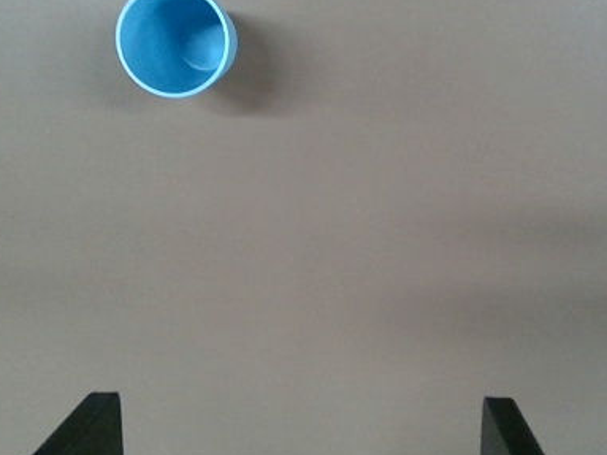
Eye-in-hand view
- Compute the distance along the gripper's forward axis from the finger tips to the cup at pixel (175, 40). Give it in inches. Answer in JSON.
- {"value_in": 14.3}
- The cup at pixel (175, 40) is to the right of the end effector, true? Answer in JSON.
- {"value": false}
